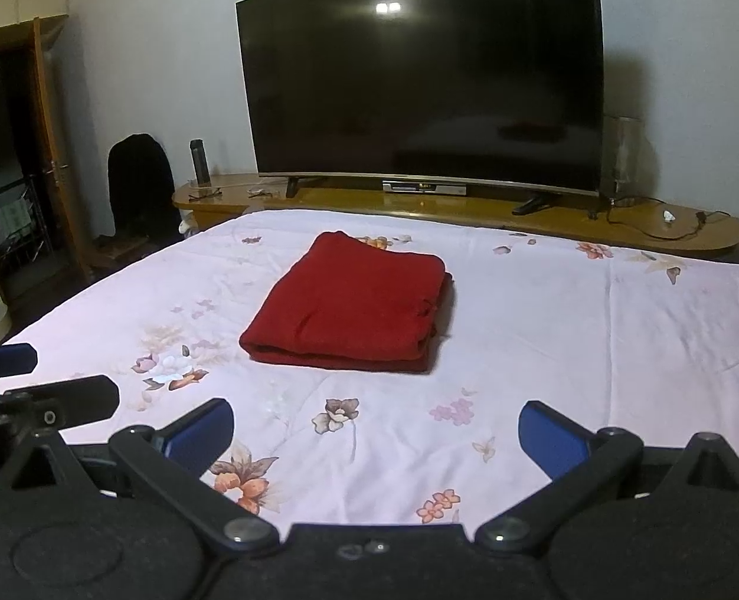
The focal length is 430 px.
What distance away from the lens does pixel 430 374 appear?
0.471 metres

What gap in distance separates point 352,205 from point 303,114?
39.0 cm

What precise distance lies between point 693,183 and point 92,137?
3350 millimetres

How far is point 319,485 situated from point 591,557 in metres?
0.348

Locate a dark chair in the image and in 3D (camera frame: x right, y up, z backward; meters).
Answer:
[141, 189], at (-1.343, 0.649, -2.265)

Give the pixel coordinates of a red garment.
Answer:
(351, 309)

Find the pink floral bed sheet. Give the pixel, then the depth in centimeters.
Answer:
(625, 325), 48.7 centimeters

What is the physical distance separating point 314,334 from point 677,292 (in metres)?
0.527

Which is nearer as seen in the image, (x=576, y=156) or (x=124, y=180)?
(x=576, y=156)

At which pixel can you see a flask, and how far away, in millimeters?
(199, 162), 1890 millimeters

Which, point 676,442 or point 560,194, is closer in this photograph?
point 676,442

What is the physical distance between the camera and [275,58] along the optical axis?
1330mm

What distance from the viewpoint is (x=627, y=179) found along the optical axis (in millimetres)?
1093

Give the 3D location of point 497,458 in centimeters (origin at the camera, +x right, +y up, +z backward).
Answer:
(11.3, -14.1, -35.8)

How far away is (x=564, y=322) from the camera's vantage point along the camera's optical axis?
1.691 ft

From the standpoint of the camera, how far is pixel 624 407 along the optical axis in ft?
1.210

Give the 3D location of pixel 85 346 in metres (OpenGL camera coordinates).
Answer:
(-0.433, -0.071, -0.562)

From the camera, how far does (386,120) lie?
4.149ft

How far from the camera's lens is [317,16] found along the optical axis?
1189 millimetres

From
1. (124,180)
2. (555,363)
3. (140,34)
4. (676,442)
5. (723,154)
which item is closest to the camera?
(676,442)

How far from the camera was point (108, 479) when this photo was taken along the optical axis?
7.7cm
